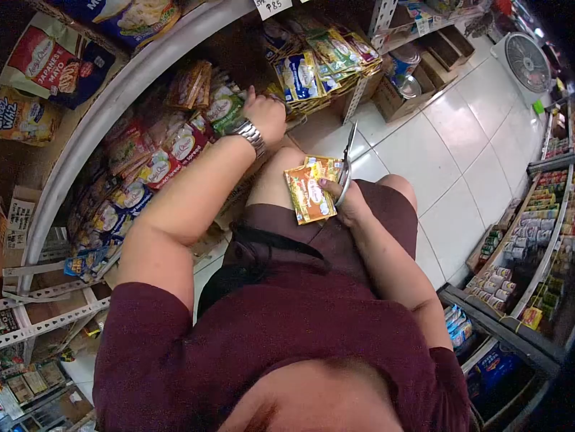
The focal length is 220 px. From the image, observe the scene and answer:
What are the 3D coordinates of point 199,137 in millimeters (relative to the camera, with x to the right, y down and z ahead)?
(-177, -161, 403)

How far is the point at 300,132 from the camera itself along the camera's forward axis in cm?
92.6

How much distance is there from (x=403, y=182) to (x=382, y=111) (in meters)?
0.615

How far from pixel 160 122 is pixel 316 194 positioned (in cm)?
34.4

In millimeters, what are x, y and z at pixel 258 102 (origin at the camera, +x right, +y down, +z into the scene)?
(-46, -198, 349)

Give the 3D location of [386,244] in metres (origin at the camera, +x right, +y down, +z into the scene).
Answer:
(0.182, 0.052, 0.369)

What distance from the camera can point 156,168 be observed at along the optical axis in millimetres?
390

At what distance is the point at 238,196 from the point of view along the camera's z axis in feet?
1.594

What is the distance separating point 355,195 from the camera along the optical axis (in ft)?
1.345

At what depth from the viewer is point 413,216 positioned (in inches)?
17.68

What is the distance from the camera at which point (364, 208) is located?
402 mm

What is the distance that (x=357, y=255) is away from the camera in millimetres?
401

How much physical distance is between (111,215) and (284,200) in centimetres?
43.3

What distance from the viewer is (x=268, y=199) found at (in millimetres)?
462

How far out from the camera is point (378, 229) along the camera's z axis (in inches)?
15.26
